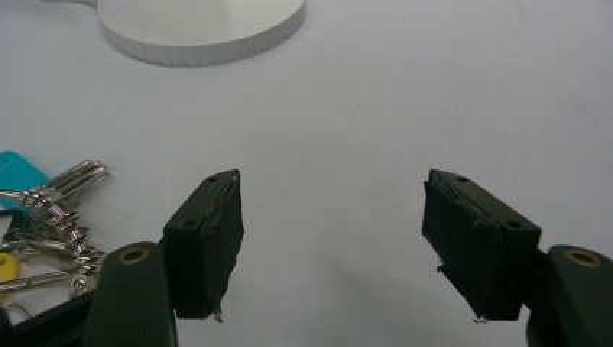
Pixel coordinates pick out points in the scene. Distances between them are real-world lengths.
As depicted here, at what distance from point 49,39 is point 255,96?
17.8 cm

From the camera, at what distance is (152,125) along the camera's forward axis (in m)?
0.19

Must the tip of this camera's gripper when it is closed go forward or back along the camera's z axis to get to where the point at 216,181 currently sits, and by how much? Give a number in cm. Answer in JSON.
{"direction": "back", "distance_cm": 2.2}

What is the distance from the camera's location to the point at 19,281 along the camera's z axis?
129 mm

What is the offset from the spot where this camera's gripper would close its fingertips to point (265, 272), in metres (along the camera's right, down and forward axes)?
(-0.027, 0.037, 0.026)

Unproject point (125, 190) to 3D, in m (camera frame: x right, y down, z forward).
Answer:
(-0.094, 0.009, 0.162)

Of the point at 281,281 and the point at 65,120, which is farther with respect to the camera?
the point at 65,120

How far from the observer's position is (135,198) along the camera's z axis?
159mm

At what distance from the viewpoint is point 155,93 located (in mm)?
206

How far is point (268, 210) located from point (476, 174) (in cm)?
11.4

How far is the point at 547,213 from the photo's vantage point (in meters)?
0.16

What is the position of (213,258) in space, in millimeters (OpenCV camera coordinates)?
(-21, 20, 73)

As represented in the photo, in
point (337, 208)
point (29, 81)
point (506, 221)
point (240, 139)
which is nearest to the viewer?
point (506, 221)

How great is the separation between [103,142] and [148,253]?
0.15m

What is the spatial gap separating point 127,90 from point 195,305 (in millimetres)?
187

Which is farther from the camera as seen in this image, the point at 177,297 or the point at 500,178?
the point at 500,178

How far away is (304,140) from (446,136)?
0.278ft

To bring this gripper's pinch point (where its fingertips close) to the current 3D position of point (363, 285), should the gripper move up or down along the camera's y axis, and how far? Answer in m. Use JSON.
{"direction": "down", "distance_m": 0.042}

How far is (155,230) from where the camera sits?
5.86 inches

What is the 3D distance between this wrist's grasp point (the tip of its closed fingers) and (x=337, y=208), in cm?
4.7

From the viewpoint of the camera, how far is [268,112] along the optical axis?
197 mm

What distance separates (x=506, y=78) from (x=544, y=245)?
12.8 centimetres

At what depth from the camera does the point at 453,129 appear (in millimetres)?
190

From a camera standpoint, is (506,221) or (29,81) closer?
(506,221)

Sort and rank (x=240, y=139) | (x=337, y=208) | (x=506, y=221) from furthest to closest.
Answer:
1. (x=240, y=139)
2. (x=337, y=208)
3. (x=506, y=221)

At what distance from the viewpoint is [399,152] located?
0.18 metres

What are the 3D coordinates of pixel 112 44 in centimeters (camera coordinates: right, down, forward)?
(-14.9, -9.9, 24.0)
